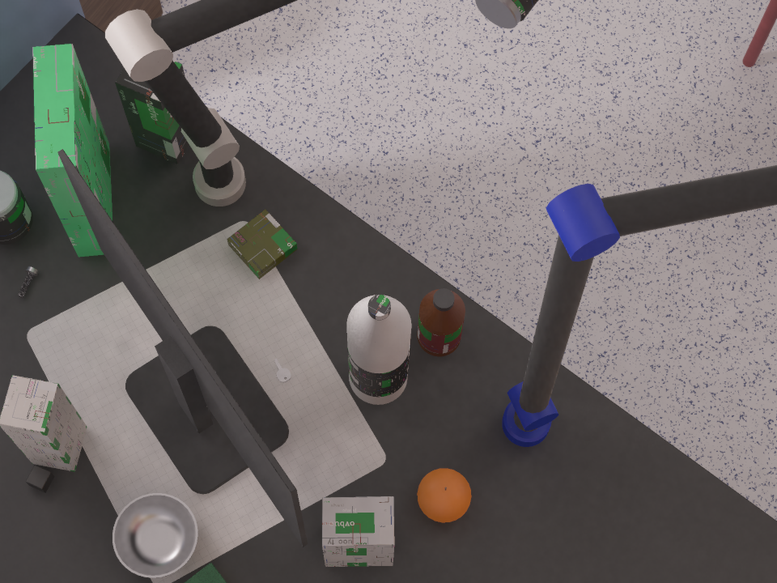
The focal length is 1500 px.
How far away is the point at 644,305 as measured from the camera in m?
3.10

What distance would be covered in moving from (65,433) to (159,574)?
0.783ft

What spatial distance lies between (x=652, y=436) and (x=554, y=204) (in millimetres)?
826

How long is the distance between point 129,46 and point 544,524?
0.90 m

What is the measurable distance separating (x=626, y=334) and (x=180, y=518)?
1.23 metres

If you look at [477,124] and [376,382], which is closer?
[376,382]

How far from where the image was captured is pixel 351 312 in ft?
6.66

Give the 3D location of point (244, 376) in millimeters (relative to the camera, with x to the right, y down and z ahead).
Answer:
(-214, 127, 2237)

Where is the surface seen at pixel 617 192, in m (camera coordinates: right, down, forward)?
(0.486, -0.211, 3.189)

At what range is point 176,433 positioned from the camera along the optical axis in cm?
220.5

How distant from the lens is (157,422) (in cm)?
221.1

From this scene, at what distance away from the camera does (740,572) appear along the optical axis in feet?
7.06

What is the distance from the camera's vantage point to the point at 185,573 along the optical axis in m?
2.14

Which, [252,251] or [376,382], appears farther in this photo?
[252,251]

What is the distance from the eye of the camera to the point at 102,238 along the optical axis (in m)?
2.07

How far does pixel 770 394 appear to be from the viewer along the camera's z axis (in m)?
3.04
